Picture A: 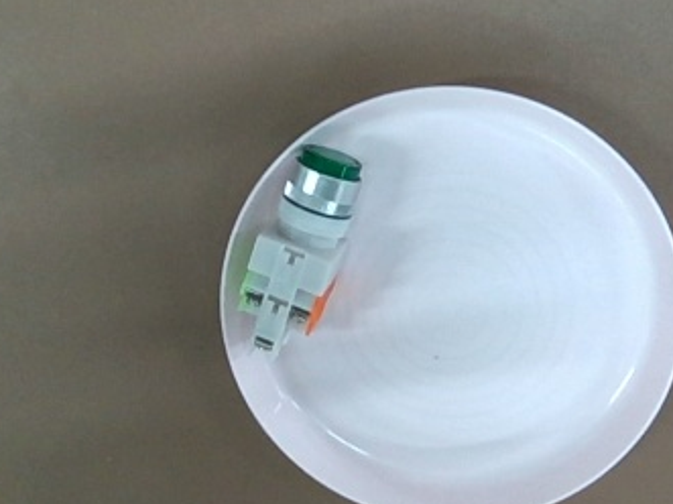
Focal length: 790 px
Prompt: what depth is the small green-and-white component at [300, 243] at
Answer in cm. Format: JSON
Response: {"value_cm": 29.6}

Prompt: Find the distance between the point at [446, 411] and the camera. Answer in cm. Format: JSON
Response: {"value_cm": 33.7}

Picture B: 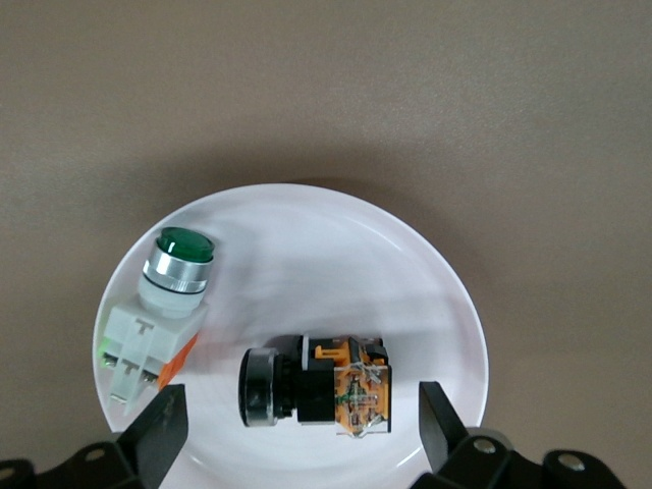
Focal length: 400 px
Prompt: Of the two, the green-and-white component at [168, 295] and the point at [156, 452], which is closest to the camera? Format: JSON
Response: {"value": "point at [156, 452]"}

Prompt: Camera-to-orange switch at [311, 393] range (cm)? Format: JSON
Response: {"value_cm": 17.0}

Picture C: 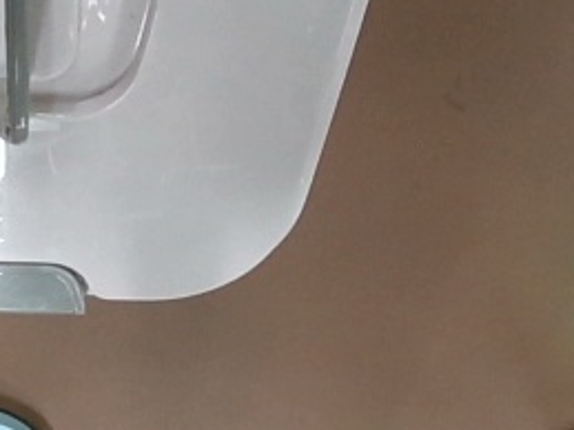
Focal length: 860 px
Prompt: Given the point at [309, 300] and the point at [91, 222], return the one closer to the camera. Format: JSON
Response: {"value": "point at [91, 222]"}

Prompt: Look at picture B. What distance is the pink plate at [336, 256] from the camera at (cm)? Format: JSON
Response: {"value_cm": 18.3}

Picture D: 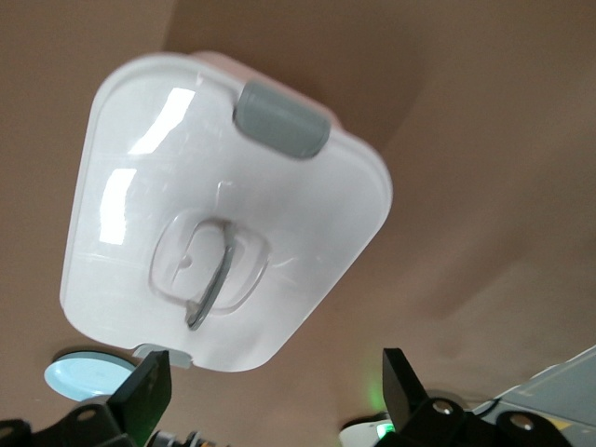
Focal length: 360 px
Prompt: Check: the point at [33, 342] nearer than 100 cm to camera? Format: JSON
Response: {"value": true}

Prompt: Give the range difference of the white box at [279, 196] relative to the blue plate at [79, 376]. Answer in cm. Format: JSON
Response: {"value_cm": -42.1}

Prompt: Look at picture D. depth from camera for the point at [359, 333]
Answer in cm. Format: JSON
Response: {"value_cm": 65.5}

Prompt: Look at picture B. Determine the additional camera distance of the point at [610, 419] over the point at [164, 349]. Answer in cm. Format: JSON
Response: {"value_cm": 3.6}

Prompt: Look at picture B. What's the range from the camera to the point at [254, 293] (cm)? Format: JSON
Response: {"value_cm": 19.2}

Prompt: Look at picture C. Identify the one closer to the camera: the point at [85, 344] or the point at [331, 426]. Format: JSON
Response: {"value": "point at [85, 344]"}

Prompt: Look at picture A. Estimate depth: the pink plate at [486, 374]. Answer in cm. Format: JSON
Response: {"value_cm": 32.8}

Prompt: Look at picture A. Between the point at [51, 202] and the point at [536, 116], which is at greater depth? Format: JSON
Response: {"value": "point at [51, 202]"}

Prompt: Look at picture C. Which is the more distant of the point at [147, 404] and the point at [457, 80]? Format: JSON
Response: {"value": "point at [147, 404]"}

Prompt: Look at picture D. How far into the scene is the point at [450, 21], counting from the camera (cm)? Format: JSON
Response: {"value_cm": 34.6}

